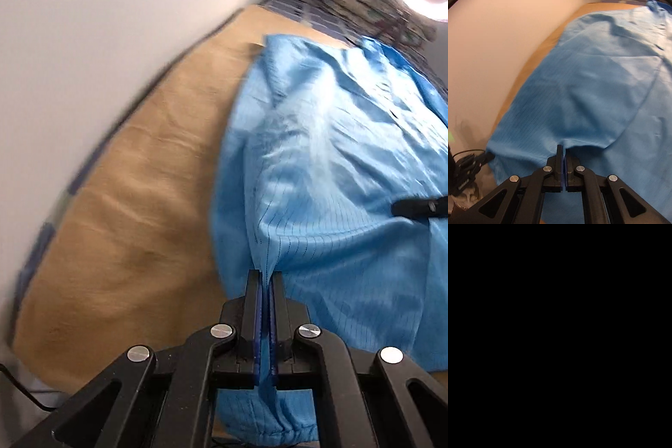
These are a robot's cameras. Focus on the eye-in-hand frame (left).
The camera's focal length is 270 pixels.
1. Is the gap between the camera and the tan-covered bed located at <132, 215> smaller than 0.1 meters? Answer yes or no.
No
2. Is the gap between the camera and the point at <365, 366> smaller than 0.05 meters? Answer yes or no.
No
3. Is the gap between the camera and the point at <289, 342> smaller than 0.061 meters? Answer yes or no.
No
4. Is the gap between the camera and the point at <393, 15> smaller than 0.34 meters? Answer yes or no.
No
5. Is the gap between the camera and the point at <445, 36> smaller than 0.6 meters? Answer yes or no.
No
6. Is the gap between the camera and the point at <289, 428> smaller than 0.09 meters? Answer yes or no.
No
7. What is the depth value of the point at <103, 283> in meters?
Approximately 0.163 meters
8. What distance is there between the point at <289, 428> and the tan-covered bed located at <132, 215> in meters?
Approximately 0.180 meters
